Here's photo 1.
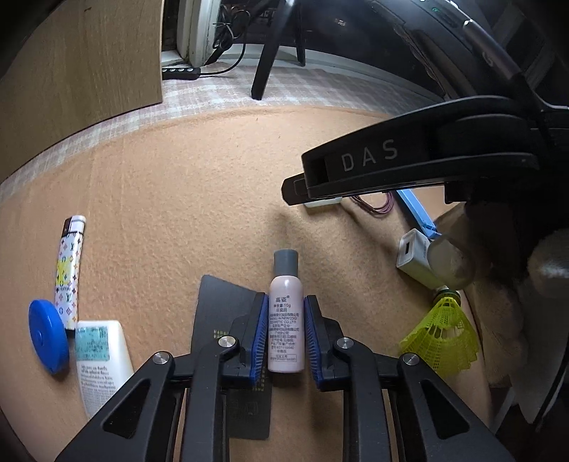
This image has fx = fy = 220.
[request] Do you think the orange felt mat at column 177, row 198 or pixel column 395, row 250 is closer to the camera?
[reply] the orange felt mat at column 177, row 198
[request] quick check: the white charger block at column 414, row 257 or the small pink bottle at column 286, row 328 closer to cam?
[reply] the small pink bottle
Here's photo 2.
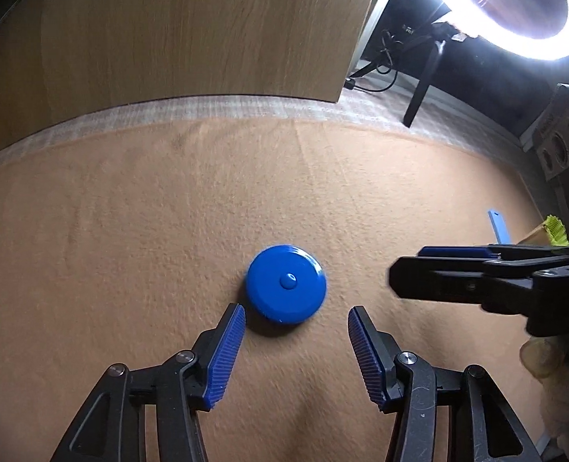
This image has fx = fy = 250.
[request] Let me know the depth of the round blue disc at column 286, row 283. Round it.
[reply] 0.14 m
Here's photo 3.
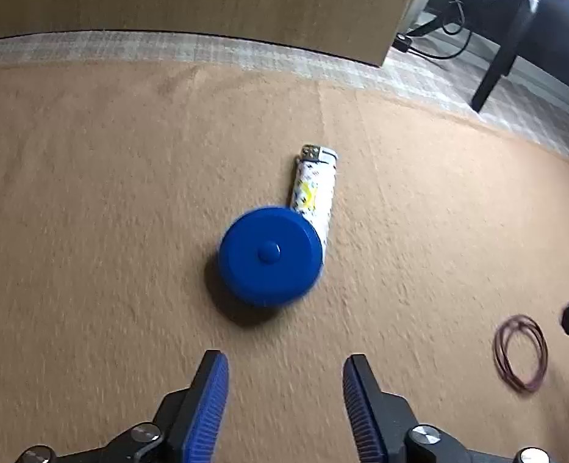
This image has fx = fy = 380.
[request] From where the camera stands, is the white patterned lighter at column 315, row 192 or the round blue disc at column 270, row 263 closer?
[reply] the round blue disc
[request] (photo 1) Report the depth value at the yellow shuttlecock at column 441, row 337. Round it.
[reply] 0.13 m
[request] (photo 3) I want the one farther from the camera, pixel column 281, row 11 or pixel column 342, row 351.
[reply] pixel column 281, row 11
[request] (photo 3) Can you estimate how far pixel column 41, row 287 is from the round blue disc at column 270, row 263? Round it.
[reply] 0.11 m
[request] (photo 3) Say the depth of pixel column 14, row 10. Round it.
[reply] 0.23 m
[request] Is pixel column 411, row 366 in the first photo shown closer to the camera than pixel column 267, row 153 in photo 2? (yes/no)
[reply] yes
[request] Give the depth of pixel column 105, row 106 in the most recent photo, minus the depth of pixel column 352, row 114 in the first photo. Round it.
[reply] -0.04 m
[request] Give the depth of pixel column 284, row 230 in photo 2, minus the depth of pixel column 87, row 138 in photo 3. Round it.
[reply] -0.03 m
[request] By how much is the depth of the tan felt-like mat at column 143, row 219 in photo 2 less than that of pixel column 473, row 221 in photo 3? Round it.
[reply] 0.10 m
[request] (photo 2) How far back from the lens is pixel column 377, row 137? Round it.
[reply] 0.27 m
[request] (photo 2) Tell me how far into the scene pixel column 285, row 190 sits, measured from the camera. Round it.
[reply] 0.19 m
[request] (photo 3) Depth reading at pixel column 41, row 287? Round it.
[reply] 0.16 m
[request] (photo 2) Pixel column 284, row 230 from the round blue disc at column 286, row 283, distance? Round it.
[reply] 0.05 m
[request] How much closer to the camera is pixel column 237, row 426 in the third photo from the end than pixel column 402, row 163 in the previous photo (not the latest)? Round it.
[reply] 0.17 m
